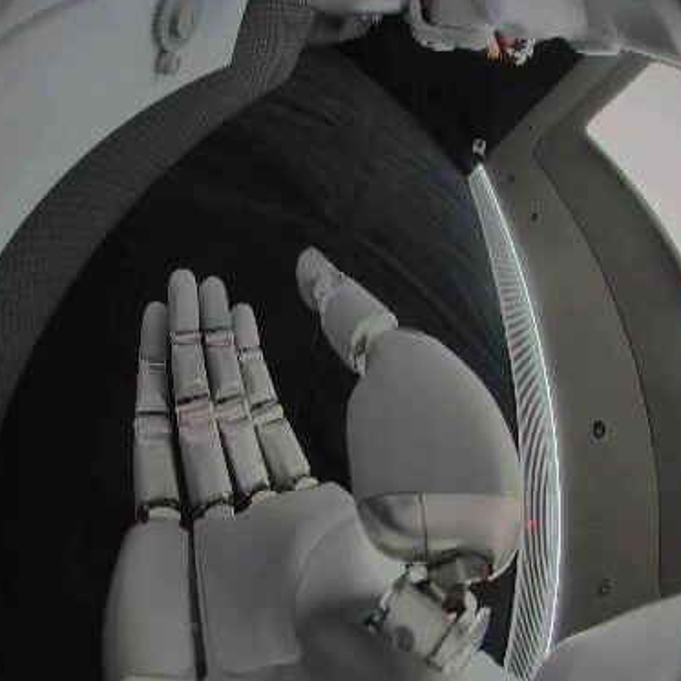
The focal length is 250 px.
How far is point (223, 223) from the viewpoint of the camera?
0.286 metres

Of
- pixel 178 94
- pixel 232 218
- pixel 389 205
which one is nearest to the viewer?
pixel 178 94

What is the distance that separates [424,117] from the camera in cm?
110.9

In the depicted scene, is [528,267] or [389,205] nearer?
[389,205]

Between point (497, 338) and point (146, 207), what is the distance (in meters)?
0.979

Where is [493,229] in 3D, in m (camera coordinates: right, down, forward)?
(0.803, -0.459, 1.116)

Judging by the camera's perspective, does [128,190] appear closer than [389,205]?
Yes

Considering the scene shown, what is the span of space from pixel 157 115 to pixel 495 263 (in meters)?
1.222

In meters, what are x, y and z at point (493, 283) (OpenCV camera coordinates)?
(0.666, -0.195, 0.959)

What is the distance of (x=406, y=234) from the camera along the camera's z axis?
0.622 meters

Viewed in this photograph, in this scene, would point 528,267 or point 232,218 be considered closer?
point 232,218

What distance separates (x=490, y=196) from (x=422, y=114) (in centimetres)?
55.1

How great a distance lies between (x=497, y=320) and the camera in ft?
2.791

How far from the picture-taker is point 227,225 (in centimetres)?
29.1

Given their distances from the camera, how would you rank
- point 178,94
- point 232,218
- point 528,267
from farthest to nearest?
point 528,267 > point 232,218 > point 178,94

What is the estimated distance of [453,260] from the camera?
29.74 inches

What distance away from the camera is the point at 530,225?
1029mm

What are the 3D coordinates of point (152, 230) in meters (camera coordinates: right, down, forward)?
(-0.198, -0.095, 0.206)

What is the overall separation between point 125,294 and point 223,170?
0.207 metres

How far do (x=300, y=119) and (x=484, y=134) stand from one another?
1.317 m

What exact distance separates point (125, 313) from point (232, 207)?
18.7 centimetres

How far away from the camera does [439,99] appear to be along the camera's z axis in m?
1.025

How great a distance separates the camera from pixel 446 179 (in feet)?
3.319
